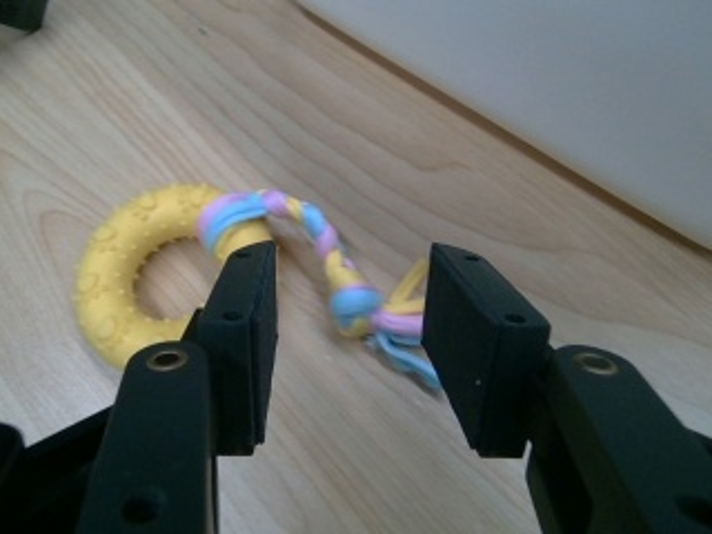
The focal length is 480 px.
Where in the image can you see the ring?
(125, 277)

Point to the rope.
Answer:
(374, 319)

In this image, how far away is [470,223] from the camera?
182mm

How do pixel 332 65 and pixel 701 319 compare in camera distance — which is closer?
pixel 701 319

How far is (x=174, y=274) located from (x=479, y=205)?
11.5 centimetres

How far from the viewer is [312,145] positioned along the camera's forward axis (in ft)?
0.64

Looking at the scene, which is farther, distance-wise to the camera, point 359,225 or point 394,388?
point 359,225

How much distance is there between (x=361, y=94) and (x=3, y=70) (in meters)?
0.17

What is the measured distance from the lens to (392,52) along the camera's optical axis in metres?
0.20

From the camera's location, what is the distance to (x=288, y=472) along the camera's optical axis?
146 millimetres

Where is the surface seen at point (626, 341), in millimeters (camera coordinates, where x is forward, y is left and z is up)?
(164, -87, -24)

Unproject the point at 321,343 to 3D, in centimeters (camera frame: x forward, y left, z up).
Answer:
(16.2, 1.2, -2.6)

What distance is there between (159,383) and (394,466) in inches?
4.02

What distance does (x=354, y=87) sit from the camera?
8.17 inches

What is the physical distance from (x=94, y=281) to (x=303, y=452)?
8.7 cm

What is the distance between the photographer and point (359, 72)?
0.692ft

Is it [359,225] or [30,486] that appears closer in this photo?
[30,486]

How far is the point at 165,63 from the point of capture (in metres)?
0.21

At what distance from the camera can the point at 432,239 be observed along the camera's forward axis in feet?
0.59
